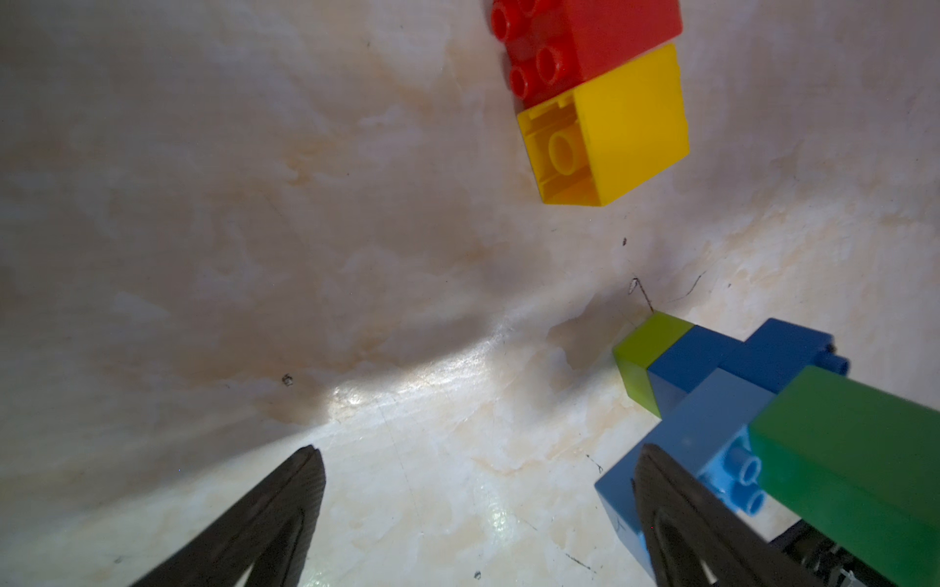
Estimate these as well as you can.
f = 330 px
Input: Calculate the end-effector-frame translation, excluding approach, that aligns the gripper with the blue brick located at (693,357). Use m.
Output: 0.088 meters to the right and 0.003 meters up
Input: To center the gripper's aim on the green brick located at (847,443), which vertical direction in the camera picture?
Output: Up
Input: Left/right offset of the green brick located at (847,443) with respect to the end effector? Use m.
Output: 0.101 meters to the right
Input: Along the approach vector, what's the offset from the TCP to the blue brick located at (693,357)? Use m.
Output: 0.042 meters
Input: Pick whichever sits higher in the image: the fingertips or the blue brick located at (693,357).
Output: The blue brick located at (693,357)
